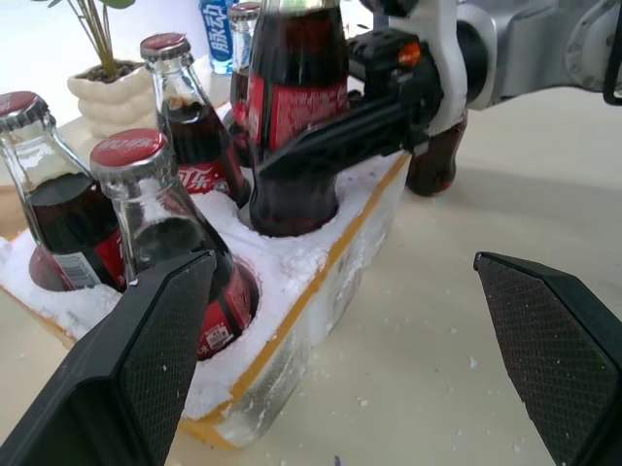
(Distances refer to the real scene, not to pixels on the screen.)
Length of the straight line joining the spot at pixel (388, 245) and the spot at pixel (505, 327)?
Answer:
0.253 metres
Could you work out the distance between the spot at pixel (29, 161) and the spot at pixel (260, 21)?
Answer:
0.126 metres
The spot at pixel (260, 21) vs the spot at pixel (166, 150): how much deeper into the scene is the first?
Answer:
0.030 metres
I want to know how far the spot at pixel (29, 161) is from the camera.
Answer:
0.180 metres
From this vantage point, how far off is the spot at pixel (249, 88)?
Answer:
0.190 metres
